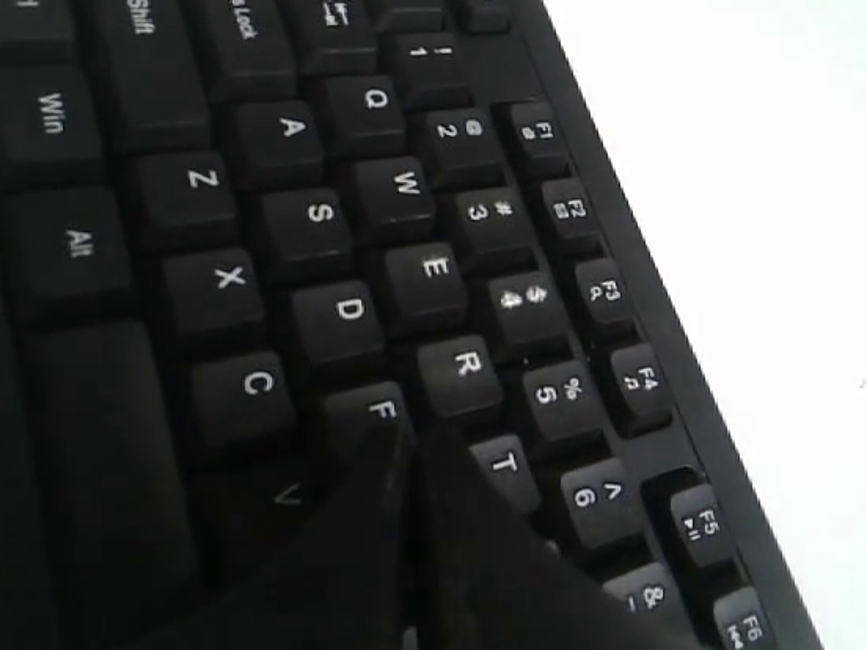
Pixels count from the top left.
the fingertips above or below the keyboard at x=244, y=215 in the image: below
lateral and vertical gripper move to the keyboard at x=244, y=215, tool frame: 0.029m left; 0.041m up
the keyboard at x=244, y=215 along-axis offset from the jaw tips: 0.033m
